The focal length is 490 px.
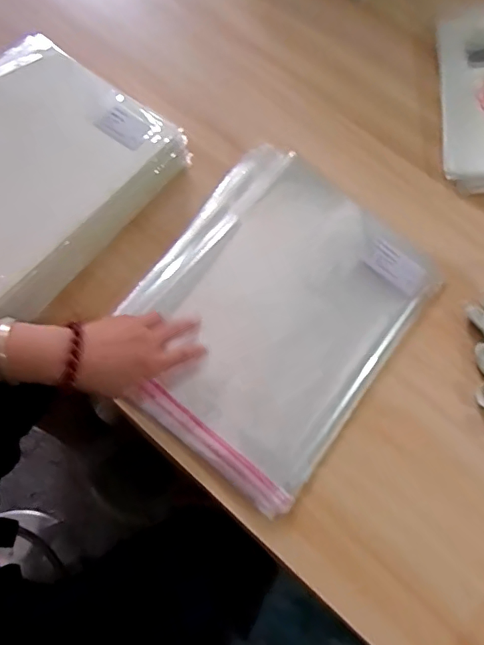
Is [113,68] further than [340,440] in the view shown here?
Yes

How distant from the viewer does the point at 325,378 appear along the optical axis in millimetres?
546

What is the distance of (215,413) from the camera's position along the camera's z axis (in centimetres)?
51.2

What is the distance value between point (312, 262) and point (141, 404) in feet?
0.819

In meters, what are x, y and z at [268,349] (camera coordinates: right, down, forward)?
(0.027, 0.028, 0.542)

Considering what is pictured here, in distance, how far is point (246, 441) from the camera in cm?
50.8

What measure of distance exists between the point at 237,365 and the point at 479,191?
0.396m

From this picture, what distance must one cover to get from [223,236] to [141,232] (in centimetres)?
10.0

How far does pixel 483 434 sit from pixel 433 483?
0.254ft

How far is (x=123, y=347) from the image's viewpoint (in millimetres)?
435

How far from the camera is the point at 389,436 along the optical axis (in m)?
0.544

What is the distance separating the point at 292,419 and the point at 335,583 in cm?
15.0

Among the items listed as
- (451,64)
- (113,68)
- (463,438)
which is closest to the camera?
(463,438)

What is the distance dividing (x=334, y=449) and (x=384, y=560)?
107 millimetres

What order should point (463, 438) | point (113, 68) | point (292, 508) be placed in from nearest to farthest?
point (292, 508) → point (463, 438) → point (113, 68)

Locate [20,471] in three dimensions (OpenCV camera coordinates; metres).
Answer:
(-0.550, 0.367, 1.190)

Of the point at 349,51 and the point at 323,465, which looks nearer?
the point at 323,465

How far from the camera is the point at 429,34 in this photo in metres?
0.759

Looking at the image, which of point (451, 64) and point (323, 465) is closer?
point (323, 465)

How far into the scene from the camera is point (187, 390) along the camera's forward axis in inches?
20.28

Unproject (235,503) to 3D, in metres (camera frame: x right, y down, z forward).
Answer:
(-0.009, 0.175, 0.495)

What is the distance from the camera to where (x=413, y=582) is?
0.496 m

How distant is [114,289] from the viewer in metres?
0.565
